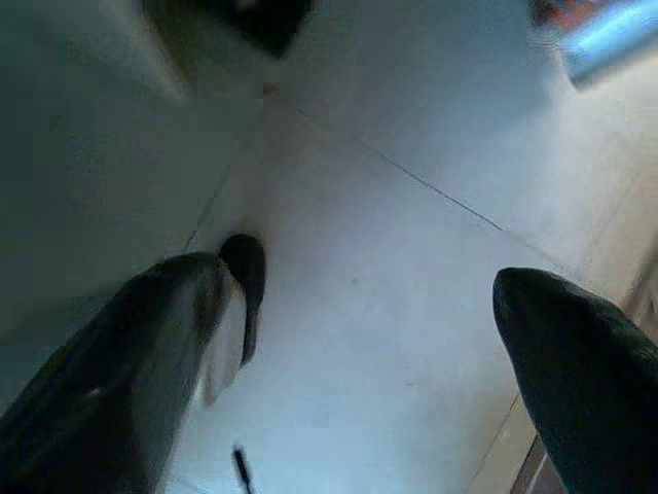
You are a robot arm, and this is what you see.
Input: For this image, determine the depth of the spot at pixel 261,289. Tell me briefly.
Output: Seen from the camera, the spot at pixel 261,289 lies at a depth of 62.3 centimeters.
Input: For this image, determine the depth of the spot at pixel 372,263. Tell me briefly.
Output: Seen from the camera, the spot at pixel 372,263 lies at a depth of 64.2 centimeters.
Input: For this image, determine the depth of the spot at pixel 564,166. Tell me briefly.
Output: Seen from the camera, the spot at pixel 564,166 lies at a depth of 66.2 centimeters.
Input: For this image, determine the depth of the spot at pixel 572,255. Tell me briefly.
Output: Seen from the camera, the spot at pixel 572,255 lies at a depth of 67.4 centimeters.
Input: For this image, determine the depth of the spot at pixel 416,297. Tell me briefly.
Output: Seen from the camera, the spot at pixel 416,297 lies at a depth of 65.3 centimeters.
